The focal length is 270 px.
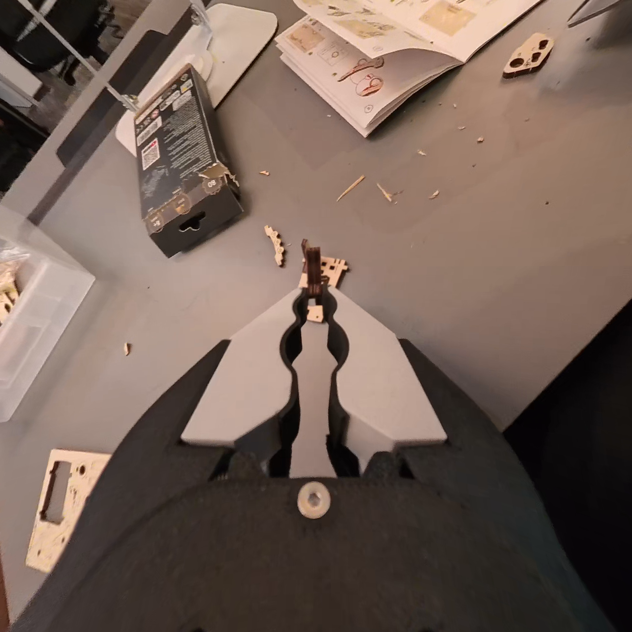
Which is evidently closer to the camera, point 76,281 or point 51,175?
point 76,281

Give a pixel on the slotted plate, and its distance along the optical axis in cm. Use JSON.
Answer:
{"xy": [333, 270], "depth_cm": 19.1}

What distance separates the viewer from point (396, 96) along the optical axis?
0.194 metres

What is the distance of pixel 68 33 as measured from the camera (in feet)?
3.952

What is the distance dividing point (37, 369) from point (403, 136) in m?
0.436

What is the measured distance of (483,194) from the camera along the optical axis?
16.9cm

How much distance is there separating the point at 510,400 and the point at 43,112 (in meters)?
4.027

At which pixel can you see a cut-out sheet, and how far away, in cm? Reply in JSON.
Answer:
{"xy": [58, 506], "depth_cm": 23.6}

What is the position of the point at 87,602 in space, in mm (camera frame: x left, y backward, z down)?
(33, -38, 41)

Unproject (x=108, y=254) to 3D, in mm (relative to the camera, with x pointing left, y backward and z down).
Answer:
(243, -310, -71)

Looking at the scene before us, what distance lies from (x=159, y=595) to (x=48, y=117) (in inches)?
149.84

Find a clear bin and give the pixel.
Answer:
[37, 307]

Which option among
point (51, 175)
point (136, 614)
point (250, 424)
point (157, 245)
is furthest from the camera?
point (51, 175)

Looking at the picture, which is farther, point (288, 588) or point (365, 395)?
point (365, 395)

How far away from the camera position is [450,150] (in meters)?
0.185

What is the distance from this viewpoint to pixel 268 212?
23.4cm

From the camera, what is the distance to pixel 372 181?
20.2 centimetres

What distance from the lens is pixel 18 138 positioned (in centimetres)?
132.9

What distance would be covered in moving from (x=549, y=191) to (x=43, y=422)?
473 mm

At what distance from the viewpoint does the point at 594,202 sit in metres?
0.146

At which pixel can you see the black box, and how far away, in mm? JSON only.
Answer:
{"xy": [177, 164], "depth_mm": 253}
